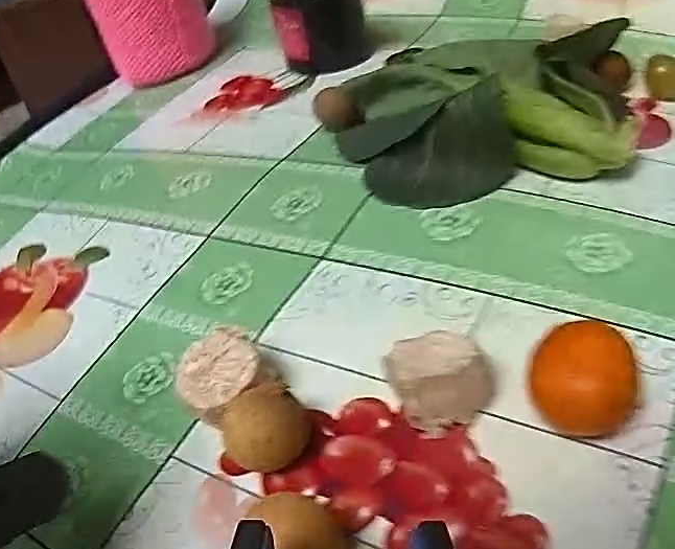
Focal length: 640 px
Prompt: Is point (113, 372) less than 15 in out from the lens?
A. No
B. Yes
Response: B.

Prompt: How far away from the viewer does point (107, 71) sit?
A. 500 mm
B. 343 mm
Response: A.

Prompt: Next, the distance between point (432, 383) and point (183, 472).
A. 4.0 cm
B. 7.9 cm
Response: B.

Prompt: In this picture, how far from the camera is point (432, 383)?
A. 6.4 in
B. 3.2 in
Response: A.

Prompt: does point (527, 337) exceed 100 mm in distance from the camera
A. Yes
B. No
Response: A.

